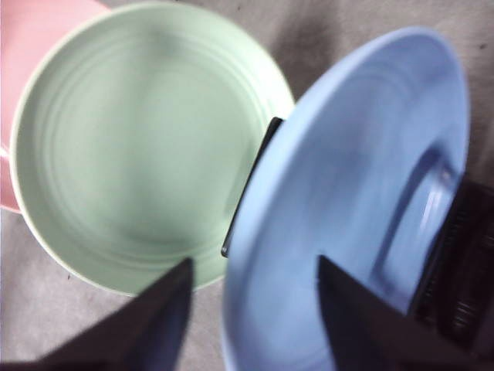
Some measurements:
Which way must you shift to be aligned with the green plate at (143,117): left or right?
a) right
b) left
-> b
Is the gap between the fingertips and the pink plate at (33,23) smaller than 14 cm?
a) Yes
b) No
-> b
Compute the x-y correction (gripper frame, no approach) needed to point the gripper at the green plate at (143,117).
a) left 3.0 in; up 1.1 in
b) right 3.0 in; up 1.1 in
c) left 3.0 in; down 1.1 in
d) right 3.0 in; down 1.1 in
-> a
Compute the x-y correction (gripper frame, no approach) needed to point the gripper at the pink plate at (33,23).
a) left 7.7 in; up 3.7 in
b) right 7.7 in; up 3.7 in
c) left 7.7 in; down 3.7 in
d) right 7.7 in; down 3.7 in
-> a
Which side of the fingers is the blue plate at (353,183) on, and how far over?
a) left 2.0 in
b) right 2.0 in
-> b
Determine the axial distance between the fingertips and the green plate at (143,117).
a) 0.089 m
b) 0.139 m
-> b
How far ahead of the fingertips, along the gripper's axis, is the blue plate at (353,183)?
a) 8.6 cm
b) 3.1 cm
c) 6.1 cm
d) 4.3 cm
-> c
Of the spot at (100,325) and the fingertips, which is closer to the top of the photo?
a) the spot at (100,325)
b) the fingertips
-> b
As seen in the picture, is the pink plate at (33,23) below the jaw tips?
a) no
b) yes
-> a
